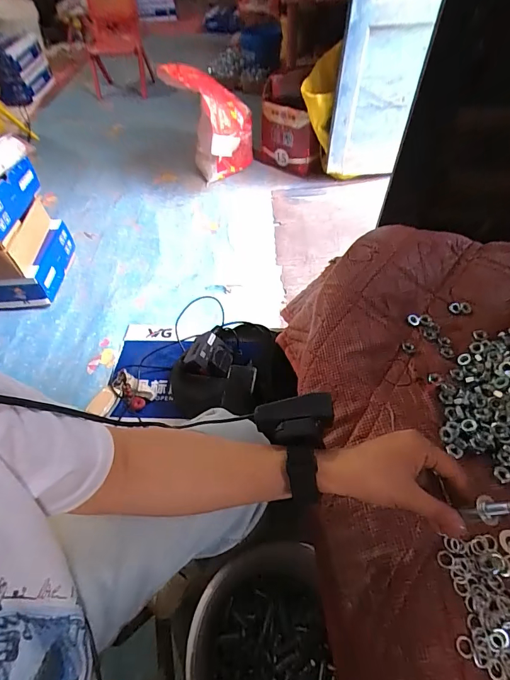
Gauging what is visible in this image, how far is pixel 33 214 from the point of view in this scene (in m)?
1.181

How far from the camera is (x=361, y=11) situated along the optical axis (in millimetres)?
1077

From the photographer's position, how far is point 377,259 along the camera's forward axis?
1.794 ft

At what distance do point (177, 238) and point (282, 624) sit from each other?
4.142ft

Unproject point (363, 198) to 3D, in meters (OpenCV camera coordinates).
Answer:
(0.411, -0.535, 1.431)

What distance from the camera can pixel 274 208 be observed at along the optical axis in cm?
152.7

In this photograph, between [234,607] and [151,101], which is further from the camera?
[151,101]

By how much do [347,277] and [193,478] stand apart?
1.134 feet

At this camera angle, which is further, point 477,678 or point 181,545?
point 181,545

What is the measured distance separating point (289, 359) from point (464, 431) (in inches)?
10.72

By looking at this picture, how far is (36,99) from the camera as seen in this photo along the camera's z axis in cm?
209.2

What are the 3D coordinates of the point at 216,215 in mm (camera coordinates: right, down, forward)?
(-154, -495, 1506)

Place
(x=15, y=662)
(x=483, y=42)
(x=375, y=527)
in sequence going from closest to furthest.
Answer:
(x=15, y=662) < (x=375, y=527) < (x=483, y=42)

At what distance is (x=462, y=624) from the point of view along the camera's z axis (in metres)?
0.316

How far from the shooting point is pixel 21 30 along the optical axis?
6.703ft

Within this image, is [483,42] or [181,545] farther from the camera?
[483,42]

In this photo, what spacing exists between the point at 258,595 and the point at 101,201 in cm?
153.4

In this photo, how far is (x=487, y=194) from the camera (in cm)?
70.3

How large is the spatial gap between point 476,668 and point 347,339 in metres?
0.324

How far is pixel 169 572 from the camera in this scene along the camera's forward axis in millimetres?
390

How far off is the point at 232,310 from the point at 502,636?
102.0 cm

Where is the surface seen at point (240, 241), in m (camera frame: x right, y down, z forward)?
(-0.053, -0.369, 1.417)

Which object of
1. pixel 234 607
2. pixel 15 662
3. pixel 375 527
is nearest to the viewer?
pixel 15 662
